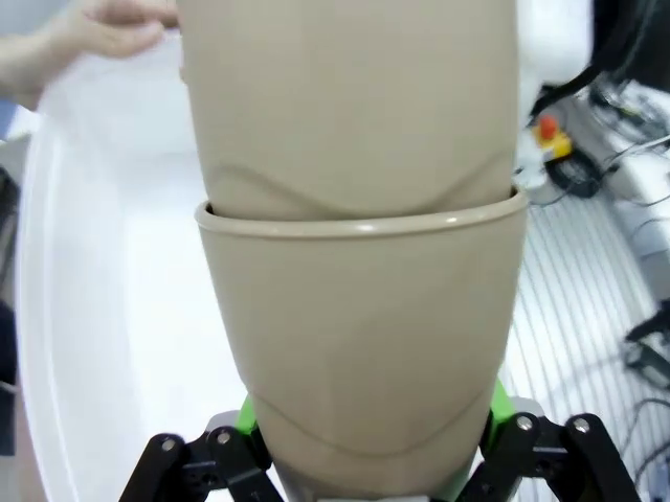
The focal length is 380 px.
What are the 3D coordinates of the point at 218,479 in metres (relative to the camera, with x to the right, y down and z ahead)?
(-0.033, 0.063, 0.090)

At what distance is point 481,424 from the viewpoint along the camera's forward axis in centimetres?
9.1

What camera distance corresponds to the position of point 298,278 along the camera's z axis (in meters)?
0.06

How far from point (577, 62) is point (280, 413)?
0.53 meters

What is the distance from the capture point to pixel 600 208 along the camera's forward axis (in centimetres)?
69.2

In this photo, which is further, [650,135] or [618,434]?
[650,135]

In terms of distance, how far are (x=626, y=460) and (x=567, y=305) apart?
304mm

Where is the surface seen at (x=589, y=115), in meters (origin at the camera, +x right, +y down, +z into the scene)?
(0.604, -0.336, 0.715)

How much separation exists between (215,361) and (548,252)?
0.59m

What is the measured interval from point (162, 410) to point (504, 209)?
416 mm

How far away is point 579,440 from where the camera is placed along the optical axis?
0.251 feet

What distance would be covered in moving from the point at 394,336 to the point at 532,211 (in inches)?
28.84

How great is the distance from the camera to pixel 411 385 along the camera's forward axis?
7.1cm

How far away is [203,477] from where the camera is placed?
0.09 metres

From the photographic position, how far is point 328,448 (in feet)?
0.26

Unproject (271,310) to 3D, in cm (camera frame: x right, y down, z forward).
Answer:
(-1.2, 1.0, 6.8)

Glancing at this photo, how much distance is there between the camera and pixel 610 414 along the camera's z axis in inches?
18.60

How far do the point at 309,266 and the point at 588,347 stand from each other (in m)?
0.66

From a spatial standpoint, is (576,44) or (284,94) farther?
(576,44)

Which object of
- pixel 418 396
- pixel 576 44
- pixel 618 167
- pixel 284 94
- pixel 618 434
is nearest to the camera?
pixel 284 94

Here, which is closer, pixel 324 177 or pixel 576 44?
pixel 324 177

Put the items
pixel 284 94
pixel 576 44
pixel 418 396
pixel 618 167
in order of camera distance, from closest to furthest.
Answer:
1. pixel 284 94
2. pixel 418 396
3. pixel 576 44
4. pixel 618 167

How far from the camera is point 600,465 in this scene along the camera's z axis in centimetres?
6.6
